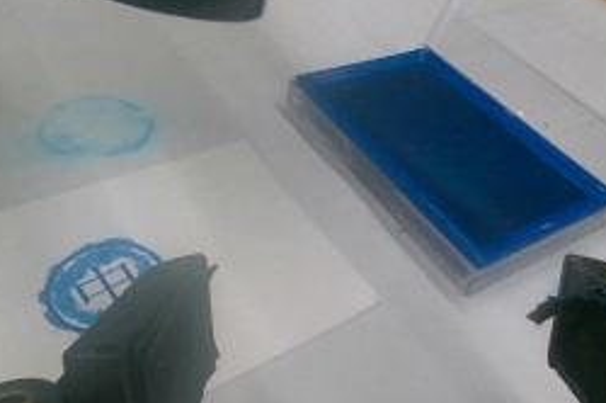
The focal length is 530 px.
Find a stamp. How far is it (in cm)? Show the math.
Position in the image: (93, 275)
Edge pixels: (46, 318), (133, 240)
Apparent size = sqrt((133 - 46)**2 + (318 - 240)**2) = 117 px
Real size ~ 4.0 cm
Depth = focal length * real size / apparent size = 530 * 4.0 / 117 = 18.1 cm
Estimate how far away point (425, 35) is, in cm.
33.1
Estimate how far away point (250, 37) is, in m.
0.301
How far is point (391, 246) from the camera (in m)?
0.210
